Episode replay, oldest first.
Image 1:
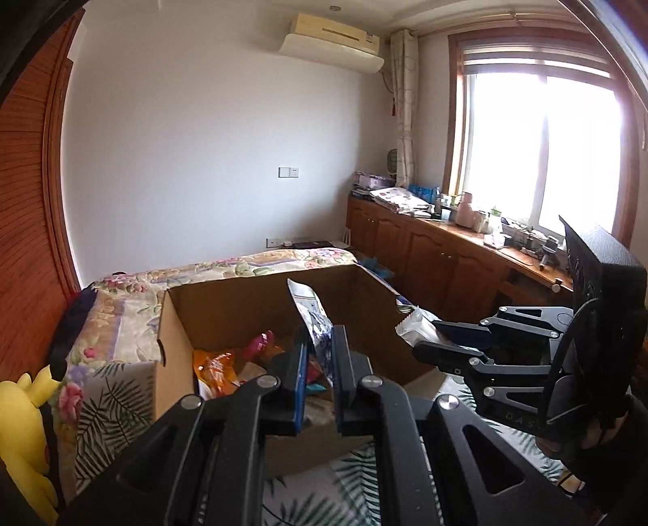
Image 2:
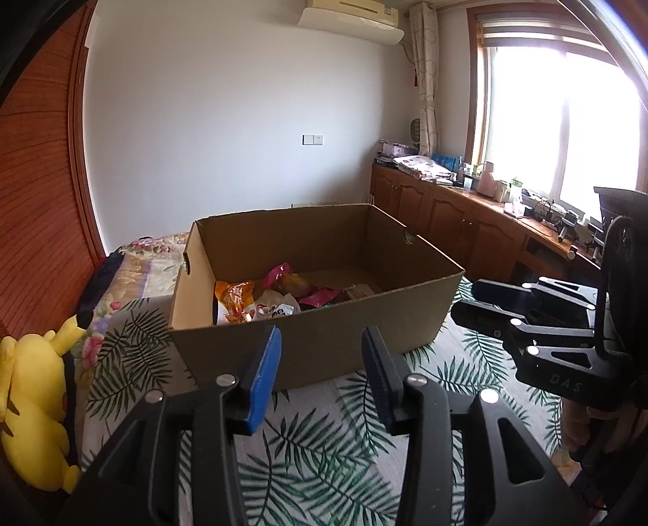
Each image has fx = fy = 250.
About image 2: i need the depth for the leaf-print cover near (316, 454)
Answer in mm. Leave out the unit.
194
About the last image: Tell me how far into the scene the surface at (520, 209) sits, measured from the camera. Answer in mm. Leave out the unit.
1058
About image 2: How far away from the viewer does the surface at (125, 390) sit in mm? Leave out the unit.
211
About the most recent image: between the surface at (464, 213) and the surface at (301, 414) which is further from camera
surface at (464, 213)
